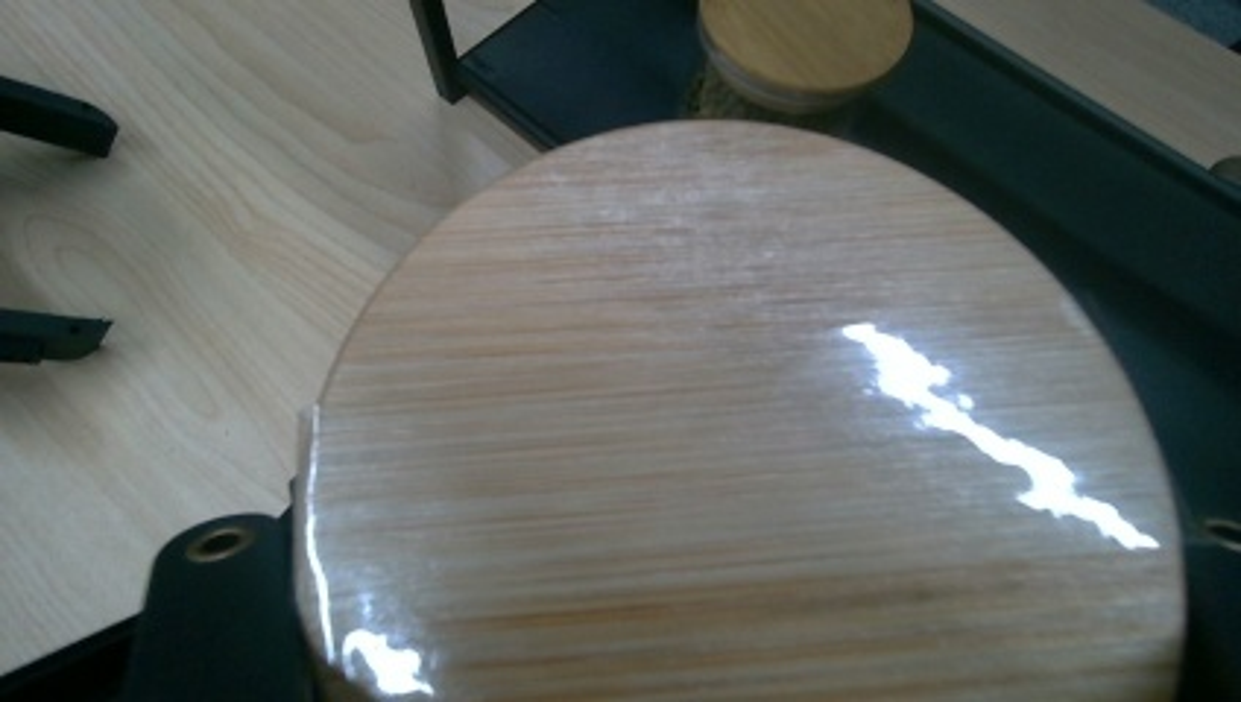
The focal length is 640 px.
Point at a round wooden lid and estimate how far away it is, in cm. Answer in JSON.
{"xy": [800, 68], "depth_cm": 18.8}
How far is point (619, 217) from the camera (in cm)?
7.4
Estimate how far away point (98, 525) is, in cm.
23.9
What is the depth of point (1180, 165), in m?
0.313
